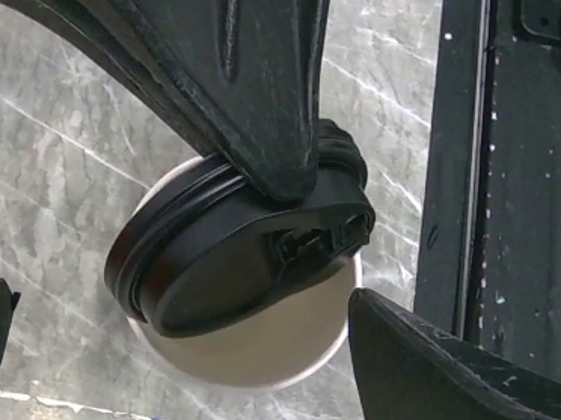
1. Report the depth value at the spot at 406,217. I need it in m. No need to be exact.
0.35 m.
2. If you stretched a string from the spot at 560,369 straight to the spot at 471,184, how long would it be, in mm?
115 mm.
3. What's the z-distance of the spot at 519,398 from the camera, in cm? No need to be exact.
9 cm.
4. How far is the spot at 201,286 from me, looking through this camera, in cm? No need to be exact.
16 cm.
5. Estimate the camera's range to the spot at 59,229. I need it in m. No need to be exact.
0.31 m.
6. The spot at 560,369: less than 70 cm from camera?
Yep.
